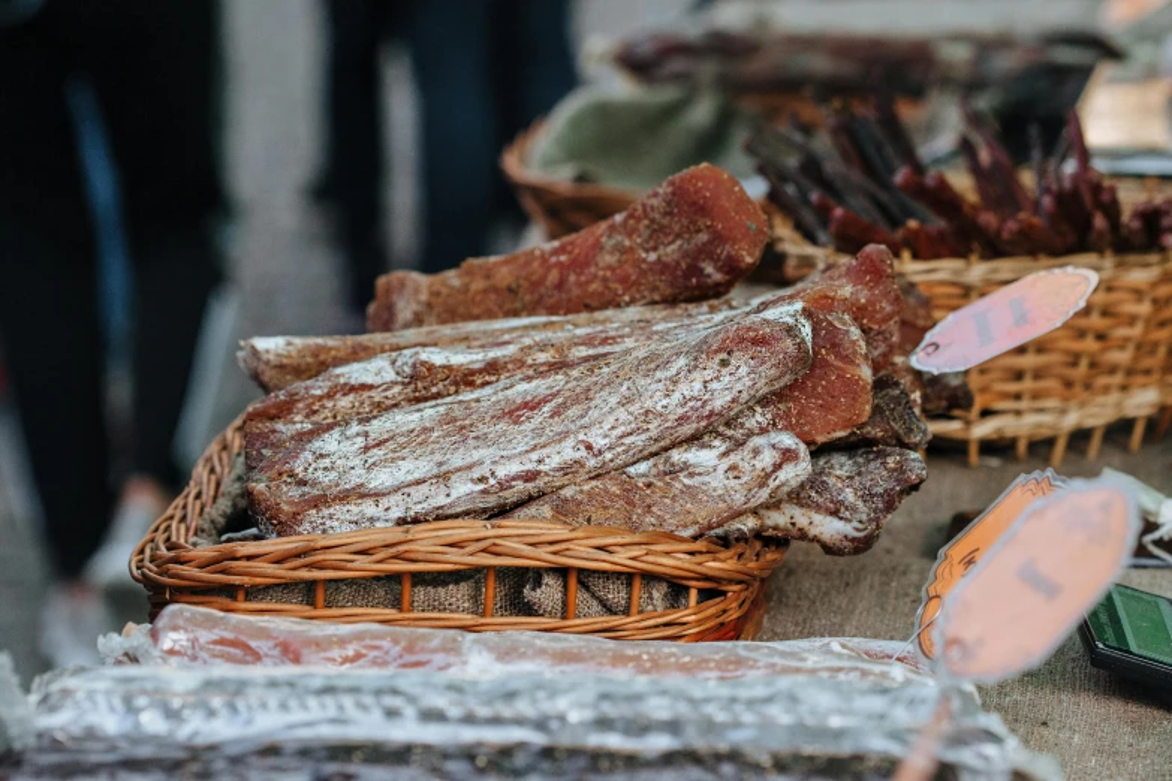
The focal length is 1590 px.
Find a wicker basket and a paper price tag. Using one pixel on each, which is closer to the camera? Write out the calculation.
Wicker basket: pixel (449, 554), depth ≈ 68.6 cm
Paper price tag: pixel (1036, 582), depth ≈ 58.9 cm
Compare the depths: 58.9 < 68.6
Closer to the camera: paper price tag
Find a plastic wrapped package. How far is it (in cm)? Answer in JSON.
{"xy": [493, 729], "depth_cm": 58.9}
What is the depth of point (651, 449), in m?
0.715
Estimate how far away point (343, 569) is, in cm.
69.0
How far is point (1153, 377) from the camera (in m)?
0.984
